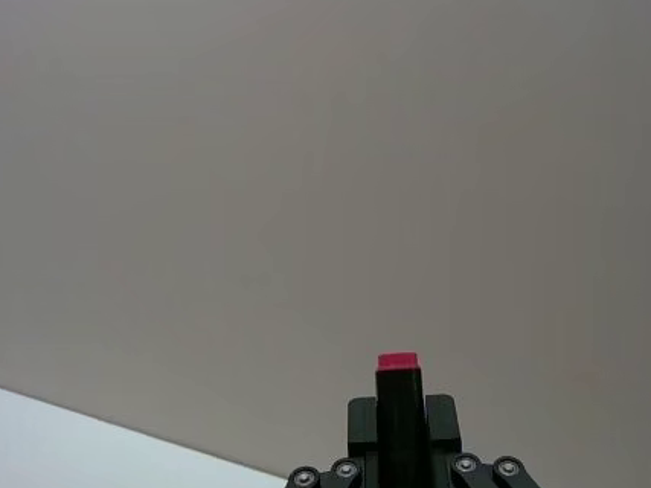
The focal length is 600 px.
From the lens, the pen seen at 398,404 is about 5.9 inches away.
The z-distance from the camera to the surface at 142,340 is 22.0 inches.
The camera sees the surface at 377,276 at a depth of 16.8 inches.
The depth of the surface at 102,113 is 19.6 inches.
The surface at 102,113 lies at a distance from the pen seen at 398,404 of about 16.7 inches.
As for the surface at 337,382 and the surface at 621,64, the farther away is the surface at 337,382.
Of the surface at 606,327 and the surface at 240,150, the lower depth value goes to the surface at 606,327.
